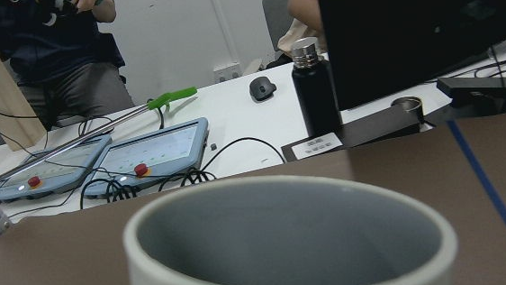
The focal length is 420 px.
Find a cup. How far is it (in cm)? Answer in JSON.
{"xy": [258, 271], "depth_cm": 14.7}
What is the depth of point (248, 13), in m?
2.42
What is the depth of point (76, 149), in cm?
117.7
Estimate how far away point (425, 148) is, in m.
0.57
